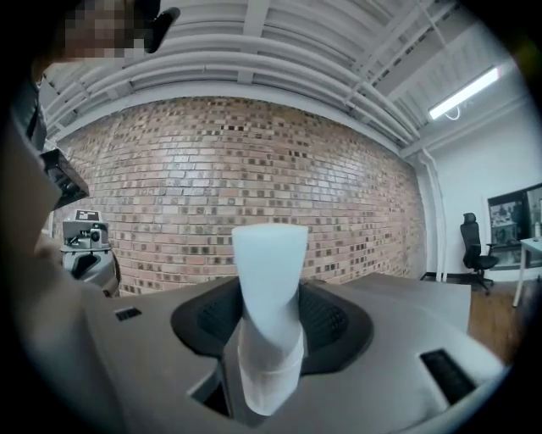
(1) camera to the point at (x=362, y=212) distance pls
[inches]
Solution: 42.5 inches from the camera.
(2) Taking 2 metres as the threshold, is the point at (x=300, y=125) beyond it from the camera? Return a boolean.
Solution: false
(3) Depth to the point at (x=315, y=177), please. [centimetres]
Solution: Looks like 99.2 centimetres.
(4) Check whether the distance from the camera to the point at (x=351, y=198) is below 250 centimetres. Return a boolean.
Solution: true
